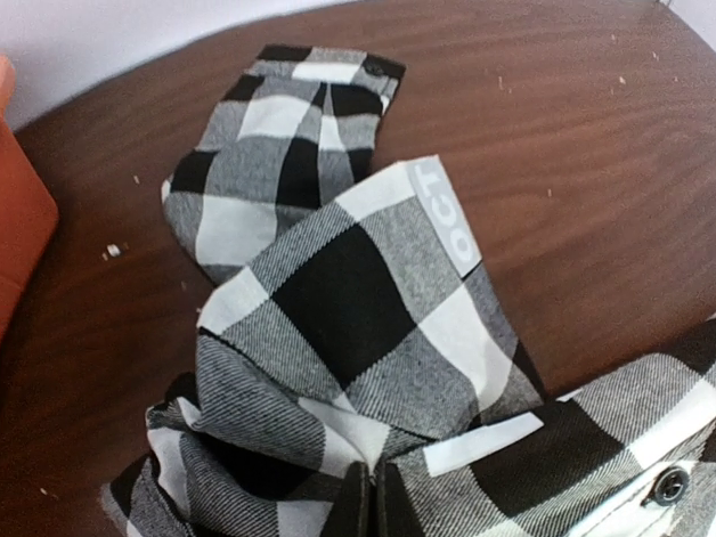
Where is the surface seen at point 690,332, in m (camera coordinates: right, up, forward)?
(0.203, -0.037, 0.171)

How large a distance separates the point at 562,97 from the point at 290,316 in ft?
0.842

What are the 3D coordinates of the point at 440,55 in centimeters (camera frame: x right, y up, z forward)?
(6.0, 15.8, 25.0)

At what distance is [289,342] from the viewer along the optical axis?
0.107m

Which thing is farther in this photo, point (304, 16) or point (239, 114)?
point (304, 16)

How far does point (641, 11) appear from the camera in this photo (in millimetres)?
330

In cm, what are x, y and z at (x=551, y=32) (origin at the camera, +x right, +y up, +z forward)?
(17.4, 21.8, 27.6)

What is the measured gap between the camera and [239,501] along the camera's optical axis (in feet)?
0.291

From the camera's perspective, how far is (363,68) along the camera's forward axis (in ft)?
0.778

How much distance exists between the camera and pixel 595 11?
30.8cm

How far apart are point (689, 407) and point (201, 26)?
0.409 m

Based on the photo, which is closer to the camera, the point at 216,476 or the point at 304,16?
the point at 216,476

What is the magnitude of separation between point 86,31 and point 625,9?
1.906ft

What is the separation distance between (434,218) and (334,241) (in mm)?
32

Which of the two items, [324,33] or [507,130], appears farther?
[324,33]

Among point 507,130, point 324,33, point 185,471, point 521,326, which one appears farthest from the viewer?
point 324,33

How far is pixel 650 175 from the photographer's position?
0.215 metres

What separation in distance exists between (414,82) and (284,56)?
3.74 inches

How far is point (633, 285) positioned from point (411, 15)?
26.5cm

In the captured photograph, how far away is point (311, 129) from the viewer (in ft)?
0.675

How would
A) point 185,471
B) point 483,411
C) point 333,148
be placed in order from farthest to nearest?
1. point 333,148
2. point 483,411
3. point 185,471

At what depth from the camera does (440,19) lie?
0.271m

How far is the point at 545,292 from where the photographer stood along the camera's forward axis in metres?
0.180
